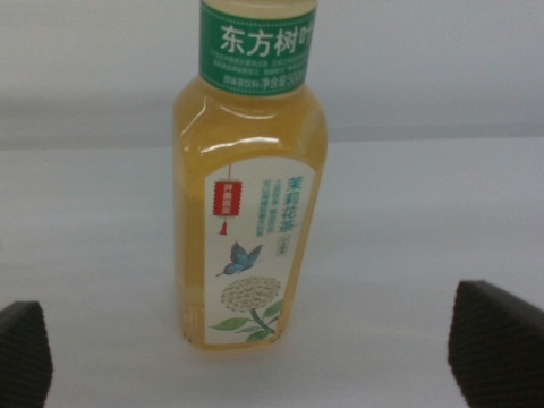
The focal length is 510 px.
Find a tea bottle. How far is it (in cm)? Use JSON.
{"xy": [253, 188], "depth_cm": 19.8}
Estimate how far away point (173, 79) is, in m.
0.43
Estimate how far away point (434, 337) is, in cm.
29.5
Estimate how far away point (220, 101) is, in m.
0.19
